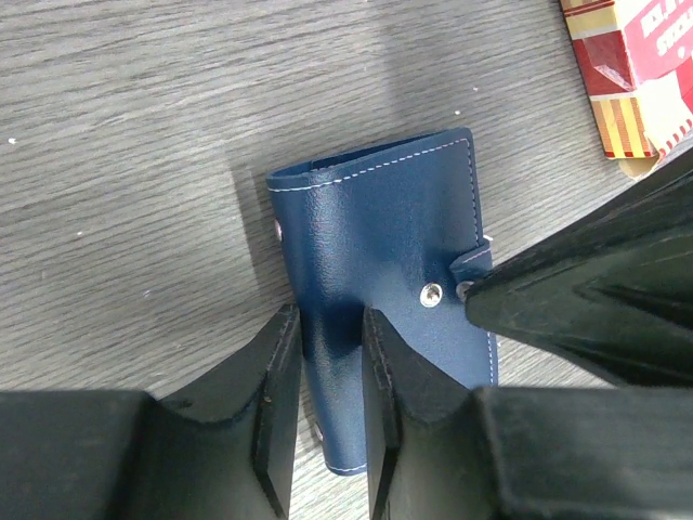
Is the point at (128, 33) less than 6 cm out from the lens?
nope
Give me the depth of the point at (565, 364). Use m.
0.237
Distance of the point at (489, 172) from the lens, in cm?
18.5
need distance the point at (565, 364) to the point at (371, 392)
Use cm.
16.7
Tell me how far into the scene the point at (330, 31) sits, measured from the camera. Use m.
0.142
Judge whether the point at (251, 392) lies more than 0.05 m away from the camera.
yep
